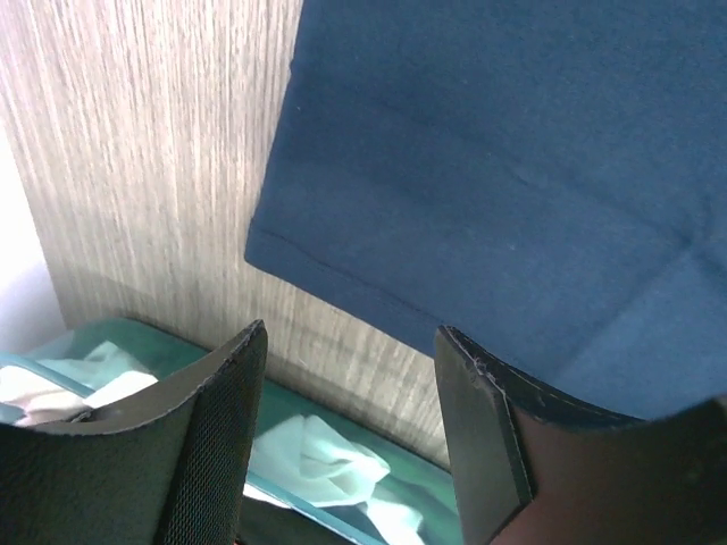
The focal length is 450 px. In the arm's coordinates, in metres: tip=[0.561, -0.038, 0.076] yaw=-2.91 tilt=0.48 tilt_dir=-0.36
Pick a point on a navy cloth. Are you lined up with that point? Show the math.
Navy cloth: pixel (495, 169)
Where the gripper would land: (406, 248)
Gap right in the image ~ 0.031 m
Gap up in the image ~ 0.041 m
Image right, in the arm's axes = (cos(yaw), sin(yaw)) = (cos(-2.91), sin(-2.91)) = (-0.973, -0.230)
Image up, in the arm's axes = (-sin(yaw), cos(yaw)) = (0.230, -0.973)
Move = gap right * image right + gap up * image up = 0.031 * (-0.973, -0.230) + 0.041 * (0.230, -0.973) = (-0.021, -0.047) m
New position = tip + move = (0.561, -0.038) + (-0.021, -0.047) = (0.540, -0.085) m
Distance to move = sqrt((-0.021)**2 + (-0.047)**2) = 0.051 m
Lined up (within 0.02 m)? 0.051 >= 0.02, so no
